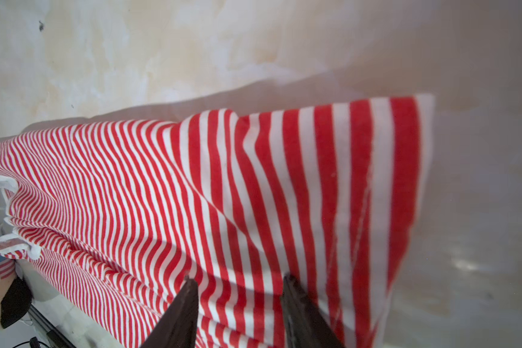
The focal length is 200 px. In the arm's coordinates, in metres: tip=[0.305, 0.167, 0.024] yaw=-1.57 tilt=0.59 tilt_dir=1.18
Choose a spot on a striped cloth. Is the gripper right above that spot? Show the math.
Striped cloth: pixel (220, 198)
Where the gripper would land: (248, 275)
Error right in the picture ≈ -0.013 m
Error up in the picture ≈ 0.038 m
Picture right, in the arm's axes = (cos(yaw), sin(yaw)) = (cos(-1.57), sin(-1.57)) = (0.001, -1.000)
Picture up, in the arm's axes = (-sin(yaw), cos(yaw)) = (1.000, 0.001)
Move = error right * picture right + error up * picture up = -0.013 * (0.001, -1.000) + 0.038 * (1.000, 0.001) = (0.038, 0.013) m
Target = tip + move = (0.305, 0.167) + (0.038, 0.013) = (0.343, 0.180) m
Distance to move = sqrt(0.038^2 + 0.013^2) = 0.040 m
Lined up (within 0.02 m)? 0.040 >= 0.02, so no
